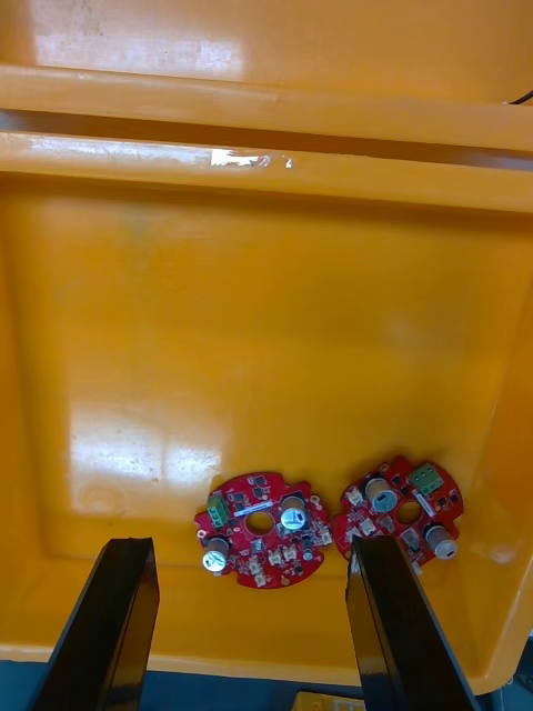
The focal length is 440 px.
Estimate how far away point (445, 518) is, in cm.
29.9
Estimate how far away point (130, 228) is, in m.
0.239
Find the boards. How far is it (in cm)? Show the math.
Location: (264, 540)
Edge pixels: (201, 544), (327, 517)
Apparent size = sqrt((327 - 201)^2 + (544 - 517)^2) = 129 px
Physical size: about 9.1 cm
Depth = focal length * physical size / apparent size = 440 * 9.1 / 129 = 31.0 cm
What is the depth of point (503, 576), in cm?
25.8
